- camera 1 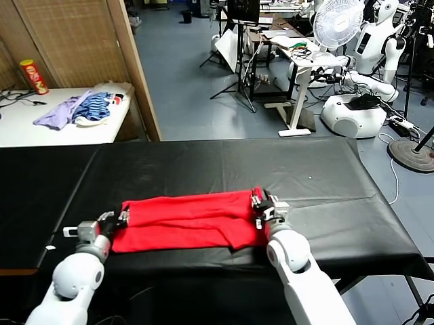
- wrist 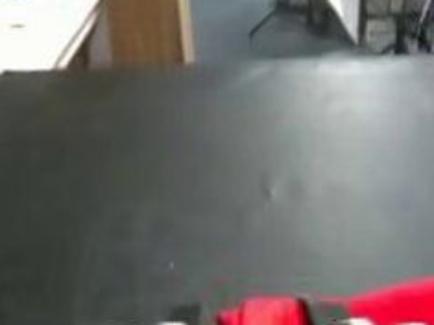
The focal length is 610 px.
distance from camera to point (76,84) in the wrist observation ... 53.0 centimetres
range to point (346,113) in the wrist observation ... 45.0 centimetres
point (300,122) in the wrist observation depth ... 44.1 centimetres
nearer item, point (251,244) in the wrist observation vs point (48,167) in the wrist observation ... Point (251,244) in the wrist observation
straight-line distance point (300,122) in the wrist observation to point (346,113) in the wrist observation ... 3.7 centimetres
